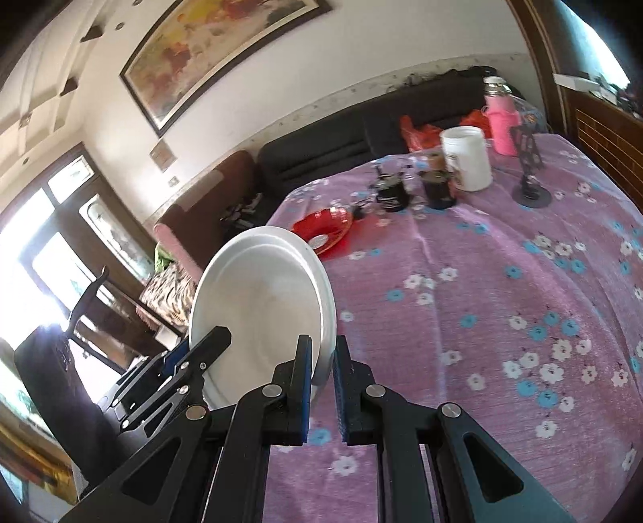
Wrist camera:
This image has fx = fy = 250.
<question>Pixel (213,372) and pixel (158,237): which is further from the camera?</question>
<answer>pixel (158,237)</answer>
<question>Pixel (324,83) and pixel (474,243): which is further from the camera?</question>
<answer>pixel (324,83)</answer>
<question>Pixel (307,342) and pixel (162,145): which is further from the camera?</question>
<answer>pixel (162,145)</answer>
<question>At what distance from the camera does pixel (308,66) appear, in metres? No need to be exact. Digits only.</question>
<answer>1.2</answer>
